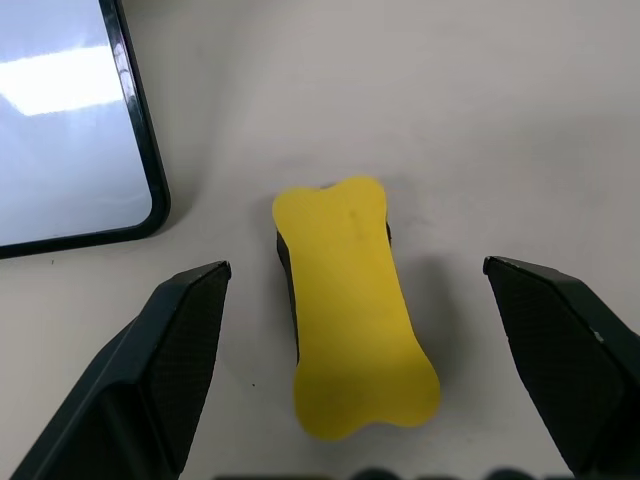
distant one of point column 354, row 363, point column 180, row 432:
point column 354, row 363
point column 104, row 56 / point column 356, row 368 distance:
11.1 centimetres
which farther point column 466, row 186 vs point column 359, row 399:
point column 466, row 186
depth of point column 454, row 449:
10.4 centimetres
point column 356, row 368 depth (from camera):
9.9 centimetres
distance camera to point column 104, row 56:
11.2 centimetres
